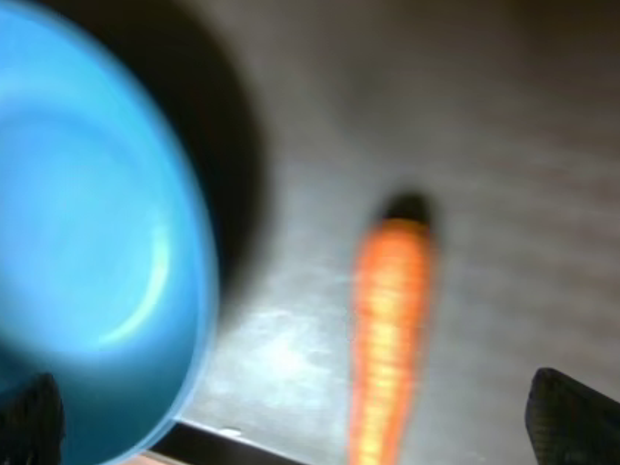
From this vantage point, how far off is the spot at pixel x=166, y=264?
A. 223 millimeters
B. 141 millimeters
A. 223 millimeters
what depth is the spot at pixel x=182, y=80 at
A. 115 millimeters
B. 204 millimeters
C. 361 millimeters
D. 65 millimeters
B. 204 millimeters
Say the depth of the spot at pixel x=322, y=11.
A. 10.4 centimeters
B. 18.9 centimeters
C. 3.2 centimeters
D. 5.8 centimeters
B. 18.9 centimeters
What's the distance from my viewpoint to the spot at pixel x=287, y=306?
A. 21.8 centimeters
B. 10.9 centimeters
A. 21.8 centimeters
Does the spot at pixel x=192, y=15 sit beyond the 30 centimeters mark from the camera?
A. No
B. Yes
A. No
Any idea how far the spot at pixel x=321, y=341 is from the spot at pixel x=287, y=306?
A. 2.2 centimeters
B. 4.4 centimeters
A. 2.2 centimeters
